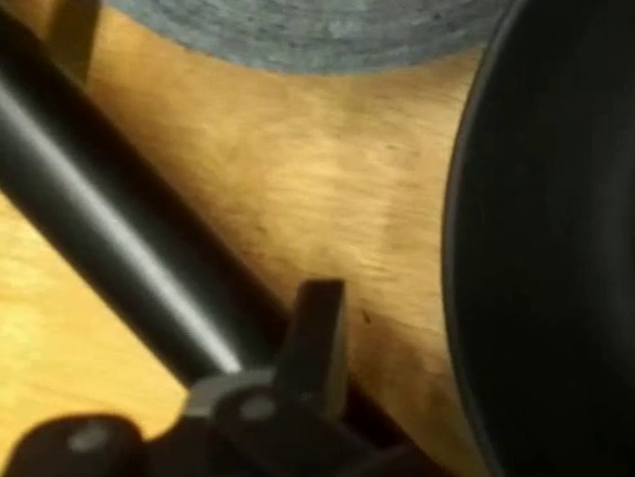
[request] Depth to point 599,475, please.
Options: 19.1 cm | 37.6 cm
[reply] 19.1 cm
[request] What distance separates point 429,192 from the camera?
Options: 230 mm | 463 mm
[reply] 230 mm
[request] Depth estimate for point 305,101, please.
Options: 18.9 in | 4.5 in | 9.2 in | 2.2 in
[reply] 9.2 in
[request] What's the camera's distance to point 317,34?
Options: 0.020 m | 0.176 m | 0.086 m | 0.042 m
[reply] 0.176 m
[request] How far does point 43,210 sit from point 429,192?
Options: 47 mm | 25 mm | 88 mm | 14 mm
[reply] 88 mm
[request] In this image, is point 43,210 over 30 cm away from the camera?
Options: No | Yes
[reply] No
